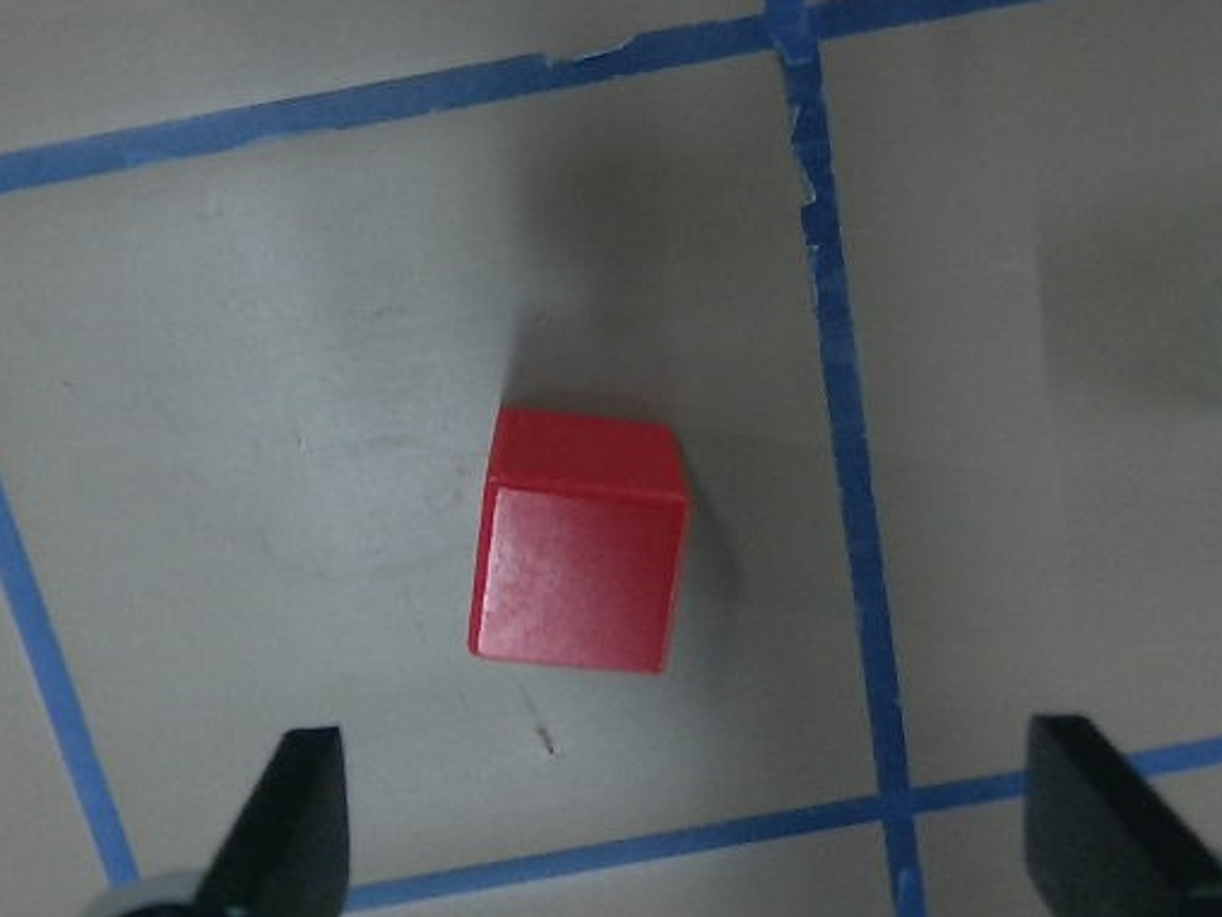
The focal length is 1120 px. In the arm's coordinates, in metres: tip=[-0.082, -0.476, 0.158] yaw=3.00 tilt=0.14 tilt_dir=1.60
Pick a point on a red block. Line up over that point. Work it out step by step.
Red block: at (588, 499)
Going straight down, the gripper lands at: (632, 457)
Error right in the image: about -0.011 m
Error up in the image: about -0.004 m
Image right, in the arm's axes = (cos(yaw), sin(yaw)) = (cos(3.00), sin(3.00)) = (-0.990, 0.141)
Image up, in the arm's axes = (-sin(yaw), cos(yaw)) = (-0.141, -0.990)
Move = error right * image right + error up * image up = -0.011 * (-0.990, 0.141) + (-0.004) * (-0.141, -0.990) = (0.011, 0.002) m
New position = tip + move = (-0.082, -0.476) + (0.011, 0.002) = (-0.071, -0.474) m
Length of the move = sqrt(0.011^2 + 0.002^2) = 0.011 m
Lined up before the move (within 0.02 m)? 0.011 < 0.02, so yes
